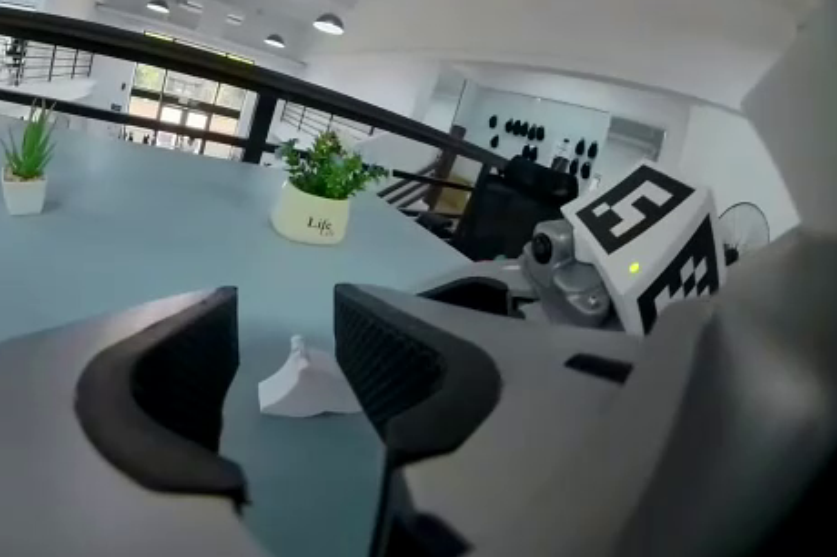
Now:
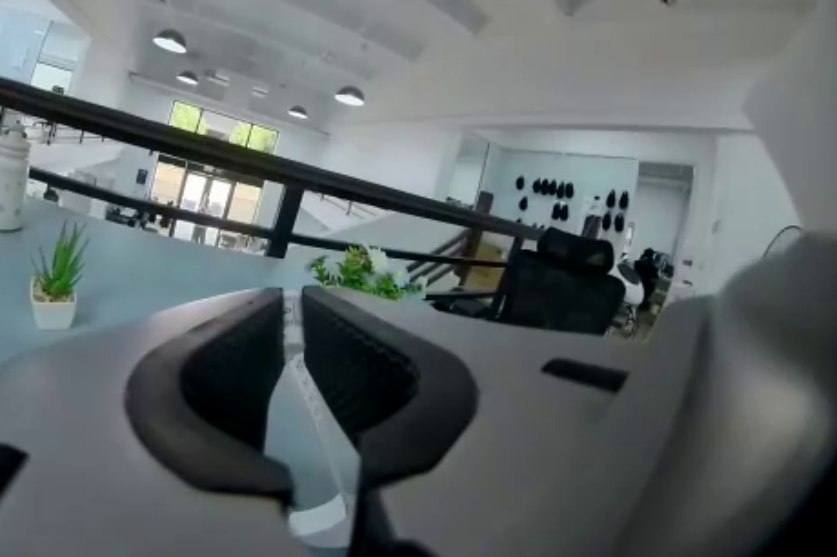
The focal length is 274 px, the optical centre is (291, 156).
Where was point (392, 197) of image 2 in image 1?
[366, 111]
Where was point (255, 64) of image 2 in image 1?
out of view
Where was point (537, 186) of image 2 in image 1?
[509, 126]
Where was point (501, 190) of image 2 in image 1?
[474, 126]
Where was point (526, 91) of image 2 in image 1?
[508, 31]
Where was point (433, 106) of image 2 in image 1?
[414, 38]
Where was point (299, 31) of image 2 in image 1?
out of view
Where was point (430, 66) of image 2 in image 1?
out of view
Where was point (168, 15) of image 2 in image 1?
out of view
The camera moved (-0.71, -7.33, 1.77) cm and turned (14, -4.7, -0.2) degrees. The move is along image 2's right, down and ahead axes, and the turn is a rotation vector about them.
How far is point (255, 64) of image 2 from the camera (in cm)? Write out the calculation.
Match in image 1: out of view, so can't triangulate
Depth: about 596.1 cm
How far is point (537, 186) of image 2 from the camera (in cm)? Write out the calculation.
Match in image 1: (509, 126)
Lens distortion: too large to triangulate
Depth: about 386.5 cm
